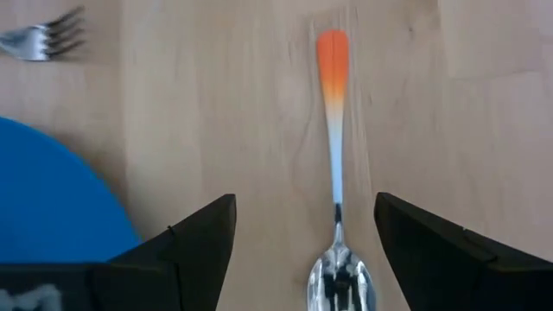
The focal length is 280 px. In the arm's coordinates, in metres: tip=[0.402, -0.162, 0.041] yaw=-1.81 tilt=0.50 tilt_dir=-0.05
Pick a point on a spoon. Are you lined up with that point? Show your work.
Spoon: at (335, 173)
Where the gripper would land: (305, 200)
Offset right in the picture: about 0.017 m
Offset up in the picture: about 0.015 m
Picture right, in the arm's axes = (cos(yaw), sin(yaw)) = (cos(-1.81), sin(-1.81)) = (-0.237, -0.972)
Picture up, in the arm's axes = (-sin(yaw), cos(yaw)) = (0.972, -0.237)
Move = offset right * picture right + offset up * picture up = 0.017 * (-0.237, -0.972) + 0.015 * (0.972, -0.237) = (0.011, -0.020) m
Goal = tip + move = (0.402, -0.162) + (0.011, -0.020) = (0.413, -0.182) m
Distance to move = sqrt(0.011^2 + (-0.020)^2) = 0.023 m
Lined up (within 0.02 m)? 0.023 >= 0.02, so no
